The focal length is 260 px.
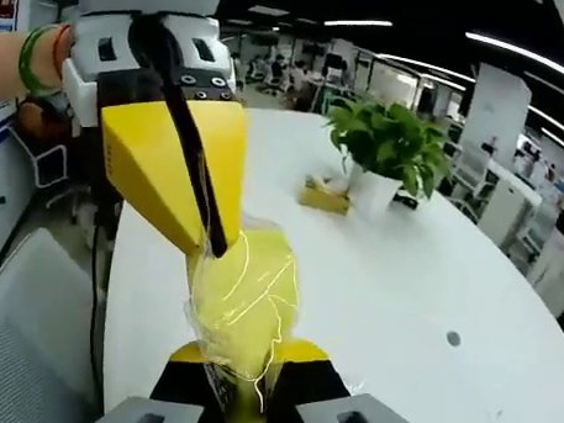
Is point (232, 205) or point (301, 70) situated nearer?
point (232, 205)

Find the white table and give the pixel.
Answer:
(396, 300)

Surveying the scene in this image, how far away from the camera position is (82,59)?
6.4cm

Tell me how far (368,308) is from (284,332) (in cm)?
42.2

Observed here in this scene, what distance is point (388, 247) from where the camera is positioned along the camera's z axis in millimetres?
618

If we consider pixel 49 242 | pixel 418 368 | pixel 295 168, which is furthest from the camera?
pixel 295 168

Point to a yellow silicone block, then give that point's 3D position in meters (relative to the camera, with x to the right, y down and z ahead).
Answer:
[243, 295], at (-0.011, 0.025, 0.075)

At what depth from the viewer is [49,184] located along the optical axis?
1.30 meters

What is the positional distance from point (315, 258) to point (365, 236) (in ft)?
0.60

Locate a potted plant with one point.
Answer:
(390, 146)

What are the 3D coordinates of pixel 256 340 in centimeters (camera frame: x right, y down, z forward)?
(-0.7, 4.0, 7.3)

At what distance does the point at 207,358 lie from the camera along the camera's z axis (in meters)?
0.07

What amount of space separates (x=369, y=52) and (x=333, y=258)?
5981 mm

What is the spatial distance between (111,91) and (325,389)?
114 millimetres

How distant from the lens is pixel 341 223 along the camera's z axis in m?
0.67

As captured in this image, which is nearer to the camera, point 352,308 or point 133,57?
point 133,57

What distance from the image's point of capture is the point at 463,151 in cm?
280.3

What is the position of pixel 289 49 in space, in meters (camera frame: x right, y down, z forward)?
(0.280, -3.777, 5.264)

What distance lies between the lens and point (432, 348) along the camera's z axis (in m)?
0.38

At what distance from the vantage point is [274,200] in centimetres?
70.2
